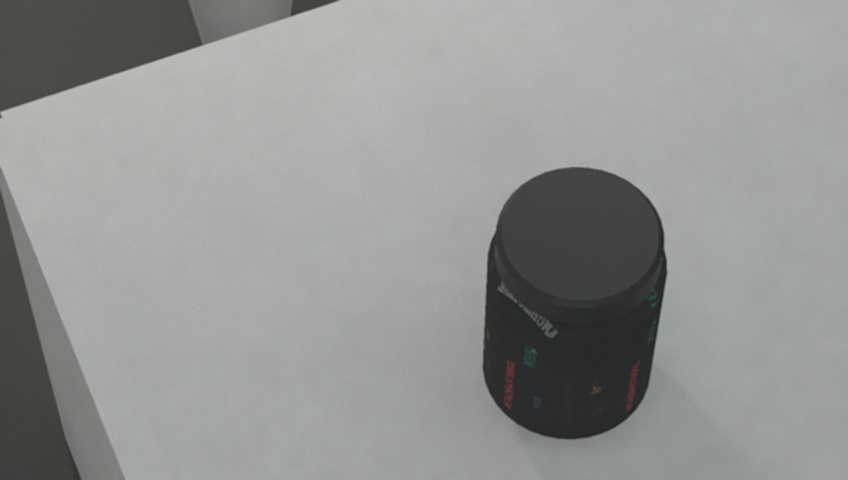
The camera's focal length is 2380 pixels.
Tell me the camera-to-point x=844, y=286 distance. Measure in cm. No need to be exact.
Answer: Point x=844, y=286 sits about 93cm away.
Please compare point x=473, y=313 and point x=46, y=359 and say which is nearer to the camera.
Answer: I'd say point x=473, y=313.
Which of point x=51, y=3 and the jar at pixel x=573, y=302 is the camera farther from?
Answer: Point x=51, y=3, by depth.
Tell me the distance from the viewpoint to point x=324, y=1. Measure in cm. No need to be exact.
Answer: Around 135cm.
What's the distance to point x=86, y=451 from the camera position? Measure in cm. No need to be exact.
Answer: About 106cm.
